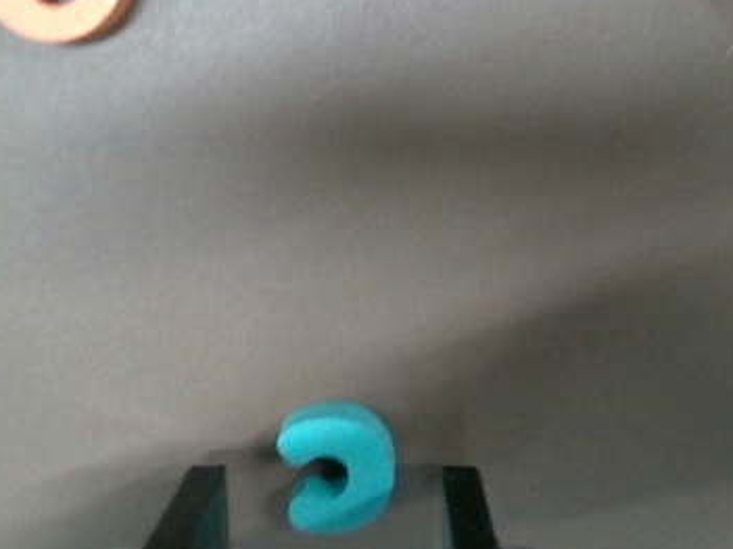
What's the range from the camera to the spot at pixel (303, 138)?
roughly 5.8 in
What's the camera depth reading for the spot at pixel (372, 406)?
roughly 6.3 in
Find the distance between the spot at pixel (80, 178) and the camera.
roughly 5.8 in
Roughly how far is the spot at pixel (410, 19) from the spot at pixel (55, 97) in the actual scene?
roughly 2.6 in
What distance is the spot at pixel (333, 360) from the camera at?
roughly 6.2 in
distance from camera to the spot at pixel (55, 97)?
roughly 5.7 in
